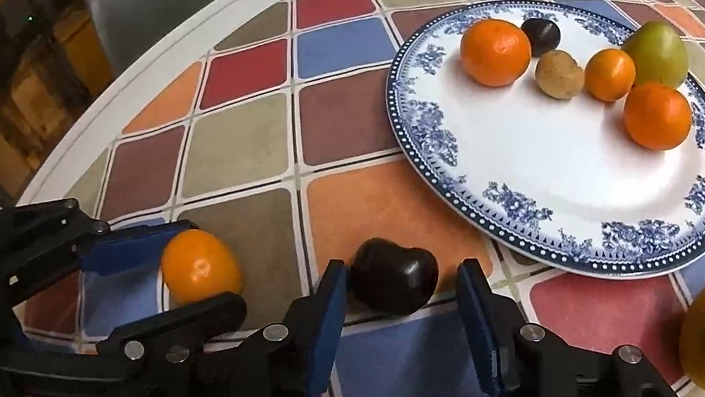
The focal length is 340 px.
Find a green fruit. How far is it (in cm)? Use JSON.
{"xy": [656, 49], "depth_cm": 15.0}
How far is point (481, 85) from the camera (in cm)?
18.6
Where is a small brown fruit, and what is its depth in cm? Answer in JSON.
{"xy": [558, 74], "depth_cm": 16.4}
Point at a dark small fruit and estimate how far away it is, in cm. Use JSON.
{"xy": [393, 279], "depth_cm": 10.7}
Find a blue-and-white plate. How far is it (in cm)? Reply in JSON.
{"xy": [549, 176], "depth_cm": 14.7}
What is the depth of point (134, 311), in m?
0.12
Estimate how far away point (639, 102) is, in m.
0.14
